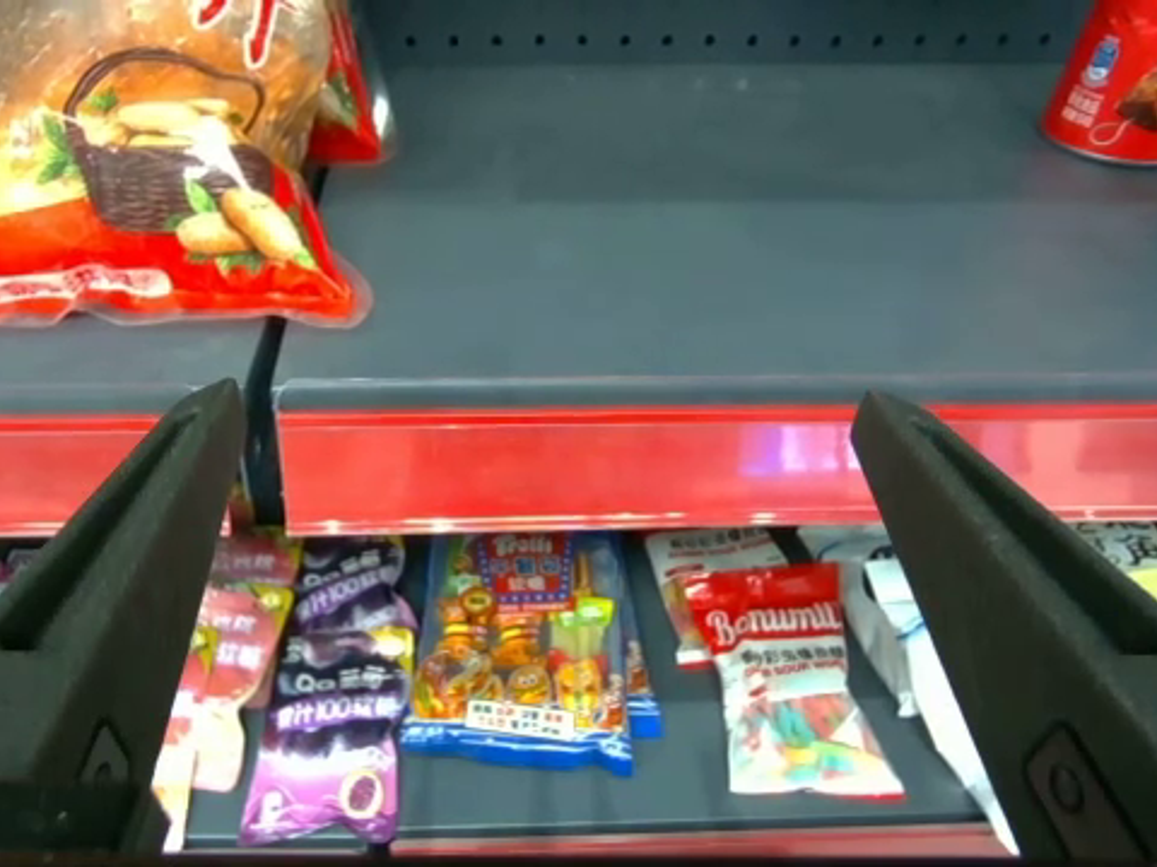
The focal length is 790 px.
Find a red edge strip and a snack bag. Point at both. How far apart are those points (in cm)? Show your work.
Red edge strip: at (558, 468), depth ~ 23.3 cm
Snack bag: at (521, 673), depth ~ 49.0 cm
Difference across the image ~ 13.6 cm
Depth difference = 49.0 - 23.3 = 25.7 cm
Straight-line distance = sqrt(difference across the image**2 + depth difference**2) = sqrt(13.6**2 + 25.7**2) = 29.1 cm
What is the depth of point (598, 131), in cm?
34.9
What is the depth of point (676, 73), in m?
0.39
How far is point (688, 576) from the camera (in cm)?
54.1
